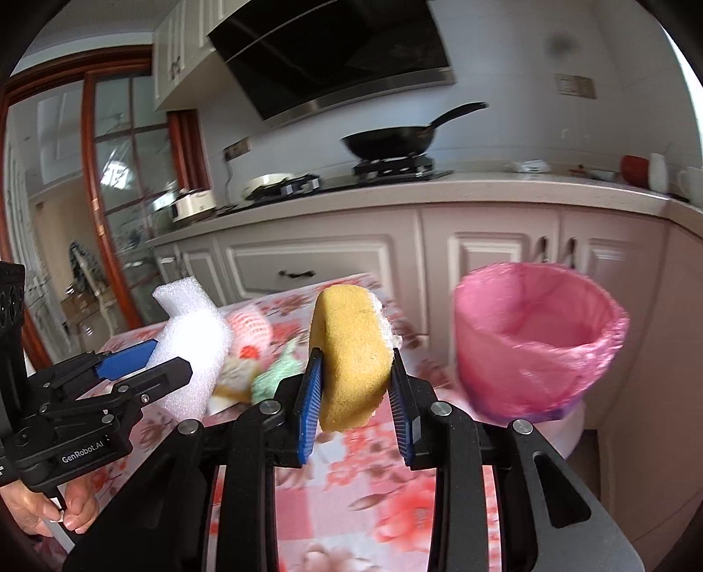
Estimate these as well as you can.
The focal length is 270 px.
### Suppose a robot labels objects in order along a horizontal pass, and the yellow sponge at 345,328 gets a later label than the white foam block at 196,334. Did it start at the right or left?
Left.

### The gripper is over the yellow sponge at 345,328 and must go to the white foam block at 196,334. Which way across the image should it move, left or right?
Left.

